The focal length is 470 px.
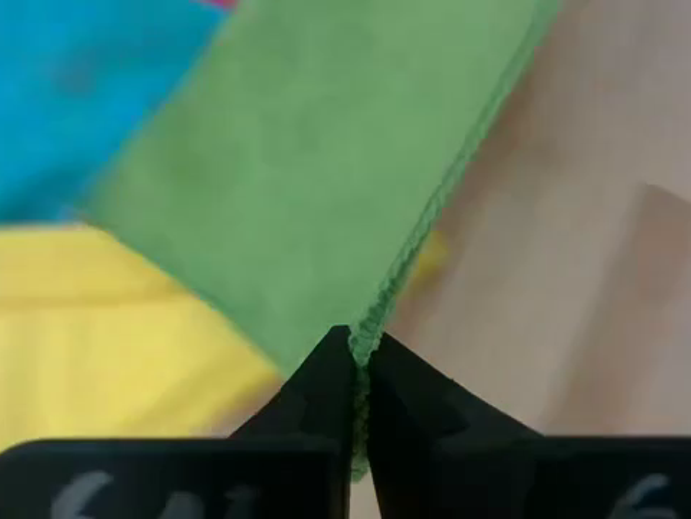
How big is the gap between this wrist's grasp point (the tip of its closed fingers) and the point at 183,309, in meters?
0.199

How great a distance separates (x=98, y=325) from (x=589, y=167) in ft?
1.099

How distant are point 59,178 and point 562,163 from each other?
328 millimetres

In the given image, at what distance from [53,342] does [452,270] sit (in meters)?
0.252

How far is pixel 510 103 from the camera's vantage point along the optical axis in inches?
13.09

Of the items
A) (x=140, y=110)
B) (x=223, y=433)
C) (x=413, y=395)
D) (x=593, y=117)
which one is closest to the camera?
(x=413, y=395)

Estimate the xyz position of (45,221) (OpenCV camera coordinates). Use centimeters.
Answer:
(-19.0, -2.4, 28.0)

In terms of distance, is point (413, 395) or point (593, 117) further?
point (593, 117)

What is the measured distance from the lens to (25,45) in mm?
300

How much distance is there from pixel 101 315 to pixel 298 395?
25.2 cm

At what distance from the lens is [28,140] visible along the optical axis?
0.939 ft

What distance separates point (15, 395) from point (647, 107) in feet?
1.491

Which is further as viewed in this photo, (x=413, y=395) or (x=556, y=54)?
(x=556, y=54)

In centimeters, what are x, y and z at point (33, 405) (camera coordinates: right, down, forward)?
(-18.6, 8.7, 26.1)

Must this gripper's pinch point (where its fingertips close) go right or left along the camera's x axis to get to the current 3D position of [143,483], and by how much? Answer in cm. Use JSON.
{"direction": "left", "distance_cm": 1.7}

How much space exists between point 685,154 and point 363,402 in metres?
0.347

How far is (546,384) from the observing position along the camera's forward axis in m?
0.291

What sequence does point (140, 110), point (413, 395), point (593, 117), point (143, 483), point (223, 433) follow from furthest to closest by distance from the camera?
point (593, 117) → point (140, 110) → point (223, 433) → point (413, 395) → point (143, 483)

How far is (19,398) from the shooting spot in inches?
10.27

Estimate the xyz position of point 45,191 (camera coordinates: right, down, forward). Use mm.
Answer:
(-189, -43, 277)

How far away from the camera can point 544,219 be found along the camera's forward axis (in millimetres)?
315

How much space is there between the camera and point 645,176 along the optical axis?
0.328m

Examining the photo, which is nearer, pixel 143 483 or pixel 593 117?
pixel 143 483

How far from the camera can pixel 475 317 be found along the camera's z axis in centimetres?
29.6

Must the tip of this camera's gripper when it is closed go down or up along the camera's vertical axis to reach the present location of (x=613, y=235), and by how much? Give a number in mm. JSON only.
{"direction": "up", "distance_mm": 36}

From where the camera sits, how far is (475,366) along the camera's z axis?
0.289 meters

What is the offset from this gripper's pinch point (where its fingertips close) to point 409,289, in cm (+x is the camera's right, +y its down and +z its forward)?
(3.8, -0.2, 18.7)
